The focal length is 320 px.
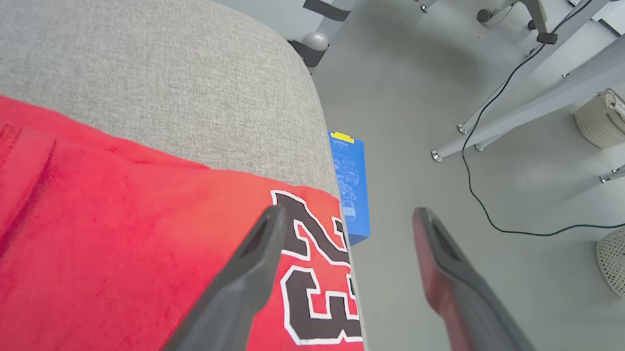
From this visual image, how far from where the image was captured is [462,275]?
2.97 inches

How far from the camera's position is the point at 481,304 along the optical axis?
0.224 feet

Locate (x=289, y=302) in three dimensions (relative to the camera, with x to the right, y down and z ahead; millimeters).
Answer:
(-16, 88, 220)

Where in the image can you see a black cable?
[498,229]

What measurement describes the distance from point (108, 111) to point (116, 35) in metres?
0.074

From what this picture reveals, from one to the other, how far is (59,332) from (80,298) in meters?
0.017

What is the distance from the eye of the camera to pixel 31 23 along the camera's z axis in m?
0.220

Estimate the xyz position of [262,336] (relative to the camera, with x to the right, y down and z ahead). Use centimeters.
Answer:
(-3.1, 10.1, 20.0)

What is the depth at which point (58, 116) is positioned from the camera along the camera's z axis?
197 millimetres

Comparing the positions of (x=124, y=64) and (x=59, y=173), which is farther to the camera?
(x=124, y=64)

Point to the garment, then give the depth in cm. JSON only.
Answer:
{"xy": [82, 264], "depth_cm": 17.1}

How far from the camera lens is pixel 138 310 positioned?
17.6 cm

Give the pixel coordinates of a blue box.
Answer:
(350, 186)

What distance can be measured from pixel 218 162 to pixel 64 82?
10.4 cm

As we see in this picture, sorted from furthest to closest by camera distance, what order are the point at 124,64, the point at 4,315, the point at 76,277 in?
the point at 124,64 → the point at 76,277 → the point at 4,315

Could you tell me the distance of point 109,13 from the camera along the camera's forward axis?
0.843ft

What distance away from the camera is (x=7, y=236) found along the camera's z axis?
161 mm

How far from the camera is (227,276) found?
8.0cm

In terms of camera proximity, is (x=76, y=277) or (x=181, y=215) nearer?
(x=76, y=277)

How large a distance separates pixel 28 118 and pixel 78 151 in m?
0.031
